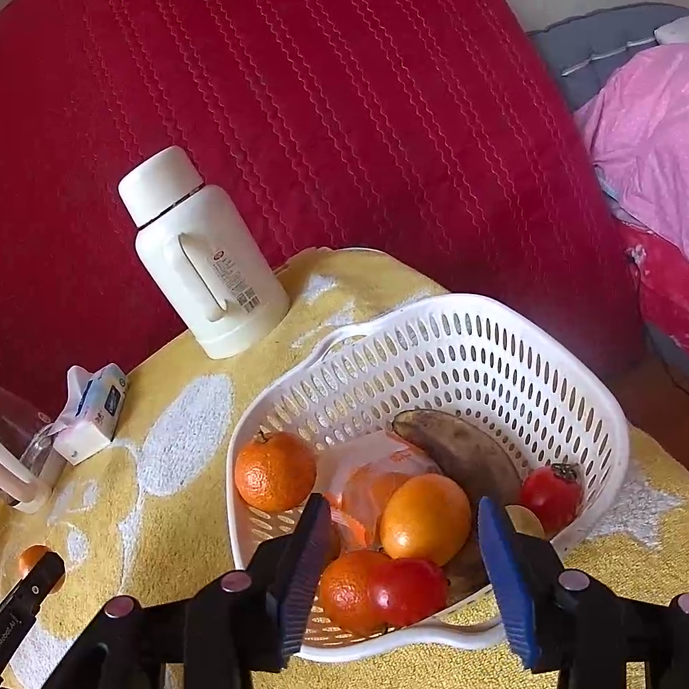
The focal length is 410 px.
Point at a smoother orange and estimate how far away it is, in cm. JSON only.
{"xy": [274, 472], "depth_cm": 17.3}
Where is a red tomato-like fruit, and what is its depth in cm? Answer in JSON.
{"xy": [411, 588], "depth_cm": 13.0}
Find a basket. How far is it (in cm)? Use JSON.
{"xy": [462, 355], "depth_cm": 24.4}
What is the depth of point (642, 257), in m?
0.943
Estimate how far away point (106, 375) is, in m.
0.457
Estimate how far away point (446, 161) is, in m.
0.788
